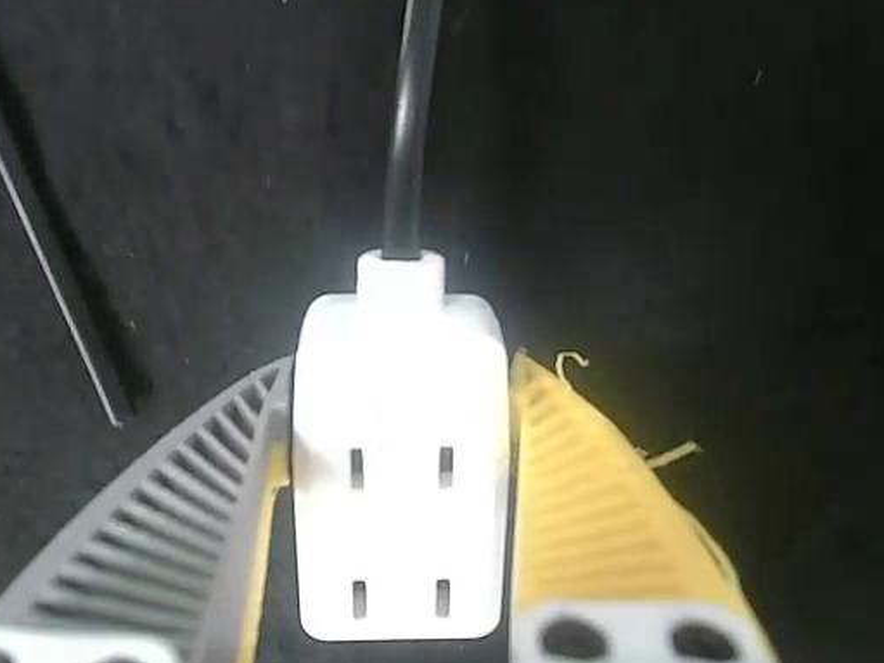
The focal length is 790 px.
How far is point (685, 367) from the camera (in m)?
0.16
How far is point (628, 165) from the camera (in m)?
0.14
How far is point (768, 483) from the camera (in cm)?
16.9
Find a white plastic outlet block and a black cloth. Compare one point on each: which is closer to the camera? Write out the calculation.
White plastic outlet block: pixel (402, 457), depth ≈ 11.6 cm
Black cloth: pixel (703, 173), depth ≈ 14.6 cm
Compare the depths: 11.6 < 14.6
Answer: white plastic outlet block
